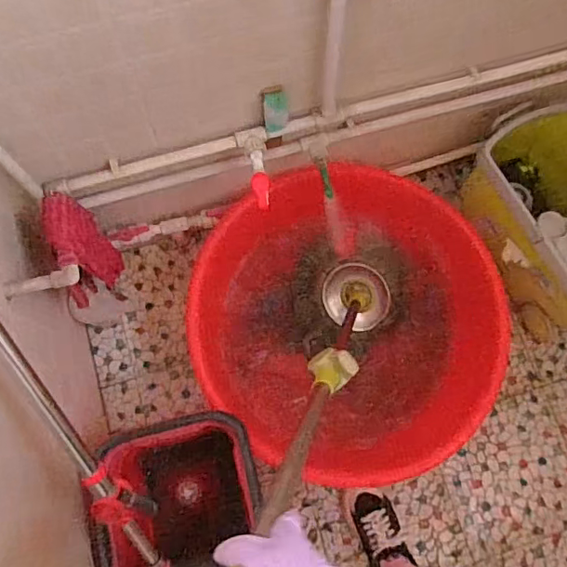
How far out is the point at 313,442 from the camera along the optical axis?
3.809 feet

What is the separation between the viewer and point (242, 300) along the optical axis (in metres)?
1.196

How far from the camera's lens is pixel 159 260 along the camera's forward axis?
1236mm

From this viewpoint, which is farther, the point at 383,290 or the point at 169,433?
the point at 383,290

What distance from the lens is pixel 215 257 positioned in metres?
1.073

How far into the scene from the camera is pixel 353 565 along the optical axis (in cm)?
110.2

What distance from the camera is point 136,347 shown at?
3.928 feet

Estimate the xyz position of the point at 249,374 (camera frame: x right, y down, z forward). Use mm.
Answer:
(-77, 205, 1189)

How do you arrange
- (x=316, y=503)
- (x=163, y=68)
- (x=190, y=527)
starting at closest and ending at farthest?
(x=163, y=68) < (x=190, y=527) < (x=316, y=503)

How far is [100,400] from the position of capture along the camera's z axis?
116.1cm

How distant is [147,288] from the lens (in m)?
1.218

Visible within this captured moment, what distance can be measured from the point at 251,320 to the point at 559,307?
0.738m

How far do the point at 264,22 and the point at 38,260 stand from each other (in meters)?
0.554

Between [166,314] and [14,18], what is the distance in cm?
71.7

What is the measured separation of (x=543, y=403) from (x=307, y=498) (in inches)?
23.07

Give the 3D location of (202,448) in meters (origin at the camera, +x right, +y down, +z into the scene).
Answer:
(-0.163, 0.330, 1.054)

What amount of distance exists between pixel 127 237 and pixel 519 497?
3.357 ft

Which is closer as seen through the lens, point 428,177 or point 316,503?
point 316,503

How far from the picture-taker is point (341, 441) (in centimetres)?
116.0

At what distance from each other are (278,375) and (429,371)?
335mm

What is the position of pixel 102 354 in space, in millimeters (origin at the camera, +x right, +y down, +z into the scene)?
(-407, 160, 1186)

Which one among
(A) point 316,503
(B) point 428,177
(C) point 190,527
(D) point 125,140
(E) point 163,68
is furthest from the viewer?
(B) point 428,177

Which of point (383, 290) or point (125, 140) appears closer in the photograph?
point (125, 140)
